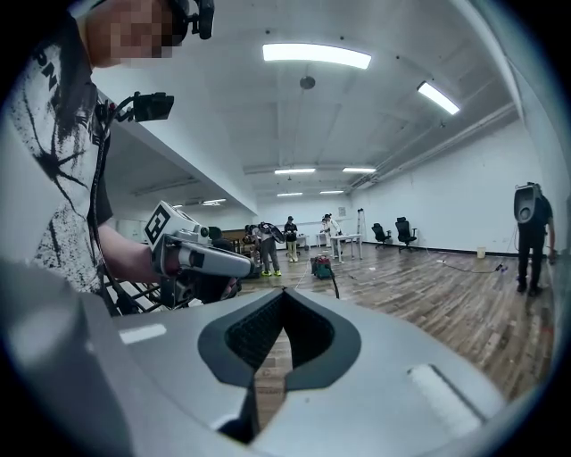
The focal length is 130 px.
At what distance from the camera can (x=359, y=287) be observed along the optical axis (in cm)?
199.4

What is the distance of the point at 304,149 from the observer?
401.6 centimetres

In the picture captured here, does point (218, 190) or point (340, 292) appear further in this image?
point (218, 190)

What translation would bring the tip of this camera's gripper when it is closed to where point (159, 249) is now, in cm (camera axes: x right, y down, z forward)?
(-17.7, -1.8, 4.9)

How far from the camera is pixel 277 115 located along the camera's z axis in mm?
2628

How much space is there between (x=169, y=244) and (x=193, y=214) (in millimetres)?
7089

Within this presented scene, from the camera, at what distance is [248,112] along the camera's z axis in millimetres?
2446

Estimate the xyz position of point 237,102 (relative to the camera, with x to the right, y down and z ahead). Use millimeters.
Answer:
(-962, -2530, 2136)

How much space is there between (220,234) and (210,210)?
17.947 feet

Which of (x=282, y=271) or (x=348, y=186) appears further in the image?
(x=348, y=186)

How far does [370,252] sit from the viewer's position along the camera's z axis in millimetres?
4498

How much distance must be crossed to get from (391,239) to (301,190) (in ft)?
14.409

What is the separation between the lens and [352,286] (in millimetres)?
2102

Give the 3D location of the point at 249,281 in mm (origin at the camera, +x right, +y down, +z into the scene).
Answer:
(-805, 1285, 2917)

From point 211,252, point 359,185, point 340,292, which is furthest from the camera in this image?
point 359,185

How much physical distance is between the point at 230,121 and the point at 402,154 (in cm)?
515.6

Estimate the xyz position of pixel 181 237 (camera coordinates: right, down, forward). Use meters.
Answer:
(-0.152, 0.019, 0.172)

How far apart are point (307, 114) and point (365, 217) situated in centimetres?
546.6

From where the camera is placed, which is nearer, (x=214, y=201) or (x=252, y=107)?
(x=252, y=107)

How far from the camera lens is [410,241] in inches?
134.62

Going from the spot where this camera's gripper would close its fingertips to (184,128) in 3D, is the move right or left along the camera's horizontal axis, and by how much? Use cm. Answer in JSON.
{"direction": "left", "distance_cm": 140.4}

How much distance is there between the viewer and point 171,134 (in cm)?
118.8

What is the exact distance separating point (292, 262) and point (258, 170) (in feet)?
11.506

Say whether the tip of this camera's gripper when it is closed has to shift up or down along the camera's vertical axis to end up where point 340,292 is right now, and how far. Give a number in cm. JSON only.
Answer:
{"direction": "down", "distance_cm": 103.2}

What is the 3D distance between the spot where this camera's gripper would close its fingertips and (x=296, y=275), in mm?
3239

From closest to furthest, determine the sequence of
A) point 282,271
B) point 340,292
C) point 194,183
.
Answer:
point 340,292
point 282,271
point 194,183

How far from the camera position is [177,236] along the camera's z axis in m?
0.171
